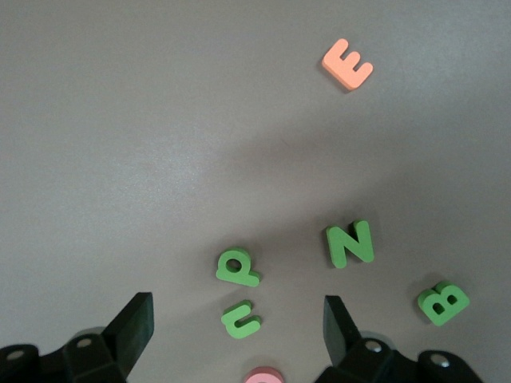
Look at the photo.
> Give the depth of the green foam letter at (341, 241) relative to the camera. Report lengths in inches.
approximately 9 inches
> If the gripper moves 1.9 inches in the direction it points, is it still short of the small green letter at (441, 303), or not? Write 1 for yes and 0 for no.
1
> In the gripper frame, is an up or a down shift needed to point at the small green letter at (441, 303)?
down
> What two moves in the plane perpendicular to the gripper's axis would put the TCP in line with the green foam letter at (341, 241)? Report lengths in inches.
right 3 inches; up 1 inch
